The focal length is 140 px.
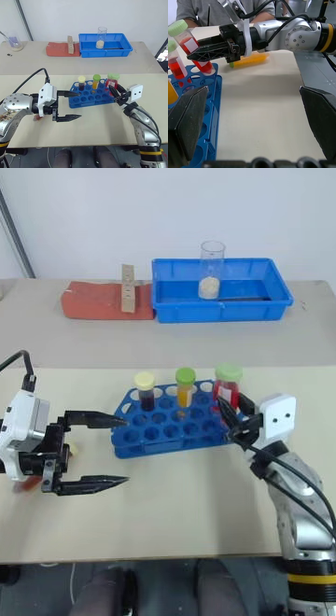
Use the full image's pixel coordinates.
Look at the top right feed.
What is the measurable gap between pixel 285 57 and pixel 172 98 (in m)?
0.302

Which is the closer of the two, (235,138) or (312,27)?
(235,138)

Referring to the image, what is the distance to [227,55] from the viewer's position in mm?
259

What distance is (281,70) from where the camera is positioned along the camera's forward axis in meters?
0.351

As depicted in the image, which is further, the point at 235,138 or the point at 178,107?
the point at 235,138

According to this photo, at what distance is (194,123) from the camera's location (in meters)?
0.073

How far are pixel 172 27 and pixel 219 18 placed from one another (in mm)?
659

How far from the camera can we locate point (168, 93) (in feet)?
0.716

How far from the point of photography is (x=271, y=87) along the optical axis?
30.6 centimetres

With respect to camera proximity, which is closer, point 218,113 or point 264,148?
point 264,148

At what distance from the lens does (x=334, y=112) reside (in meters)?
0.068

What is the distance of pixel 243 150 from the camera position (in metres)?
0.210

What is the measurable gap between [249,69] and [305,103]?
0.890 ft

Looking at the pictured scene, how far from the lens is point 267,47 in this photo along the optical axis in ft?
0.941

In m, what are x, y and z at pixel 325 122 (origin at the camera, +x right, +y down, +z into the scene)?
(0.039, 0.020, 0.075)

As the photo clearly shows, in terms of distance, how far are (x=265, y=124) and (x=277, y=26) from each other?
18.5cm

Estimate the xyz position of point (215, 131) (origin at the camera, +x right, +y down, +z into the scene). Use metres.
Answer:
(-0.059, 0.078, 0.222)
